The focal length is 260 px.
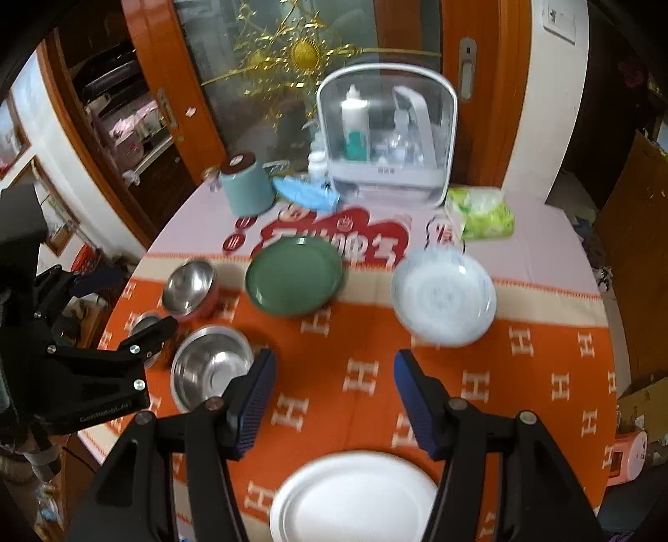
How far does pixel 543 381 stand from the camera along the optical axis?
28.8cm

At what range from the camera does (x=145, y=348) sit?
0.419 feet

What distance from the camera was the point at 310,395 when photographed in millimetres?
342

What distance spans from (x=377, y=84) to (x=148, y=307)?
671 millimetres

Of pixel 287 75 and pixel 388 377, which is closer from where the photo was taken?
pixel 388 377

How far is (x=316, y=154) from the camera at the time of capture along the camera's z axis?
515 mm

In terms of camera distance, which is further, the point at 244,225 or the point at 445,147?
the point at 244,225

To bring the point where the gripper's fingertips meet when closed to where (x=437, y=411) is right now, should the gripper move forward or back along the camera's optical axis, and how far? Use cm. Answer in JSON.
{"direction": "back", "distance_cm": 5.3}

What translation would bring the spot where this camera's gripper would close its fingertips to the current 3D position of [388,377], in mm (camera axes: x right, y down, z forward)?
(75, 93, 213)

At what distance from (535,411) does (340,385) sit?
315 millimetres

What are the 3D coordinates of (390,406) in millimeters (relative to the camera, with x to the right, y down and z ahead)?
(77, 166, 320)

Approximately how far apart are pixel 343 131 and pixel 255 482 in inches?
24.69

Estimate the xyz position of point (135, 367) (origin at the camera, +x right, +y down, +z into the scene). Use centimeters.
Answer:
(-12.0, 4.9, 11.3)

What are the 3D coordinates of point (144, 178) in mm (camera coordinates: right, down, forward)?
(-1085, -618, 1055)

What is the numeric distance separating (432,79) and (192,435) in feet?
1.73

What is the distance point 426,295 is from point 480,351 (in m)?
0.13

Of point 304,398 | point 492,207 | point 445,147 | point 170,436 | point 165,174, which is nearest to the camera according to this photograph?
point 170,436

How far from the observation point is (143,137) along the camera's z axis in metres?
1.02

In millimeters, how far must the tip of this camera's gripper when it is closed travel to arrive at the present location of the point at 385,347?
256

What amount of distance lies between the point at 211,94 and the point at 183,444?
78.0 cm

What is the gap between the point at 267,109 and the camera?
544mm

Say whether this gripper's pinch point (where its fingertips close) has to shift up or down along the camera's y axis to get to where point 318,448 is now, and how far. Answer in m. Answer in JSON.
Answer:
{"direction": "down", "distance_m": 0.185}

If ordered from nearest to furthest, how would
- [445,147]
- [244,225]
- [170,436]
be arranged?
[170,436] → [445,147] → [244,225]

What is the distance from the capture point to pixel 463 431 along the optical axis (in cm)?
6.3

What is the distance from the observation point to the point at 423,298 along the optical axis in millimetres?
396

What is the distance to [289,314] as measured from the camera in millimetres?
401

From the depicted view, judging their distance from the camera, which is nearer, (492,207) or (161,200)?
(492,207)
